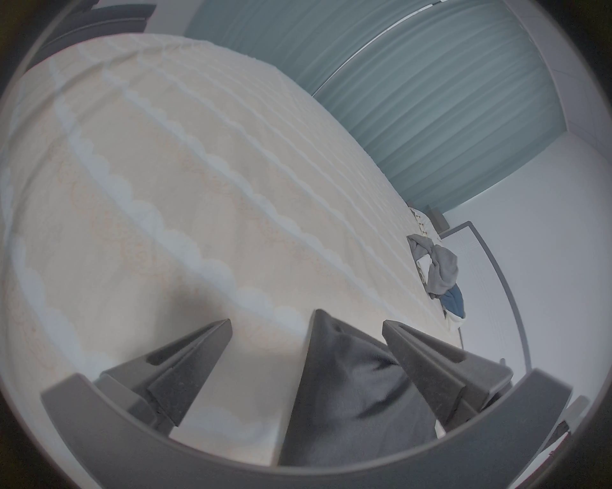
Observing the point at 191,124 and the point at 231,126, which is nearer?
the point at 191,124

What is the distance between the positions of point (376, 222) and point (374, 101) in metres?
1.294

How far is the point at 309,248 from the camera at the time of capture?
0.156m

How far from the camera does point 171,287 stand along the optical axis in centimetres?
7.0

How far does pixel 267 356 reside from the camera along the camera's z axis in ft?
0.285

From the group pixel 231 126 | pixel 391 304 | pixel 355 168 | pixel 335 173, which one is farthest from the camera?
pixel 355 168

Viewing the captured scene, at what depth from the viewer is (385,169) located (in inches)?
52.96

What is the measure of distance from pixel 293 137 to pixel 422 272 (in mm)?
502

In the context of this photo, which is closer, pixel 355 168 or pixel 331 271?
pixel 331 271

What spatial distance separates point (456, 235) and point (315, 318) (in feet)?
5.524

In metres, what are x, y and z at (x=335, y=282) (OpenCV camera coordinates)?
(0.030, 0.037, 0.161)

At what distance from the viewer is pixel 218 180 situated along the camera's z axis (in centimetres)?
11.8

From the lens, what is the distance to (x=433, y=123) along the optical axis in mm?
934

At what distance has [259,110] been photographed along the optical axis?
0.734ft

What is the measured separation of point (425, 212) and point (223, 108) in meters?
1.963

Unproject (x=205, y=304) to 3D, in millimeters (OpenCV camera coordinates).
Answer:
(-54, 32, 78)

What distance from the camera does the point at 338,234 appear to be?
0.672 ft

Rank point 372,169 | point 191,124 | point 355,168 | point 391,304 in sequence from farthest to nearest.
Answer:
point 372,169 > point 355,168 > point 391,304 > point 191,124

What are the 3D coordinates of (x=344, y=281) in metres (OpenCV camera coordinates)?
(0.042, 0.039, 0.171)

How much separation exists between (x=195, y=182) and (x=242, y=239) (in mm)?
56

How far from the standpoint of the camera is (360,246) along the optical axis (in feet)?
0.768

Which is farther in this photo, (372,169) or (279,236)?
(372,169)

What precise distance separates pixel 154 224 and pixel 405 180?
176.1 cm
